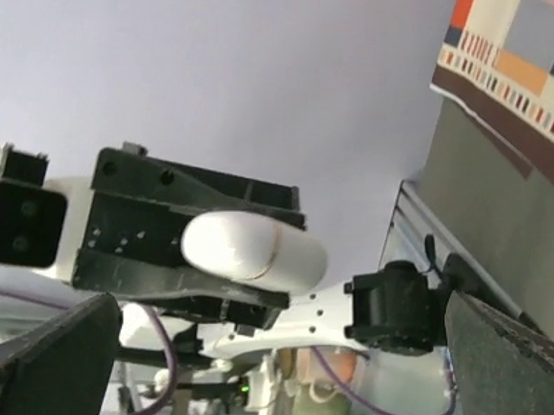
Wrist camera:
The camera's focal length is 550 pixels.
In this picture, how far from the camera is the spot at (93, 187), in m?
0.265 m
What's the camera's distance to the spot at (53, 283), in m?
0.851 m
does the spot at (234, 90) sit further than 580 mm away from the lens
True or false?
true
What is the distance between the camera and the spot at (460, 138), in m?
0.687 m
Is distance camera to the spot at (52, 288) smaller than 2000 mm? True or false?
true
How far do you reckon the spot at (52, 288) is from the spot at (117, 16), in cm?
42.2 cm
